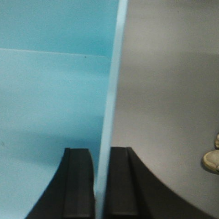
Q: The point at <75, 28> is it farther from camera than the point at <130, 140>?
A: nope
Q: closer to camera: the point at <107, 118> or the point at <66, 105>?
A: point at <107, 118>
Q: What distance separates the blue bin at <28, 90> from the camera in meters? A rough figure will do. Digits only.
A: 0.21
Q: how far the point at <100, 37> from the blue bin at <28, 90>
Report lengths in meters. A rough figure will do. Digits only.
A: 0.08
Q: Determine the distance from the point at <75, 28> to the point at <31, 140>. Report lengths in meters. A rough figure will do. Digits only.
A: 0.11
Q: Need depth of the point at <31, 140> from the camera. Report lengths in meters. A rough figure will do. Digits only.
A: 0.20
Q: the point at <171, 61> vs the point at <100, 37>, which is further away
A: point at <171, 61>
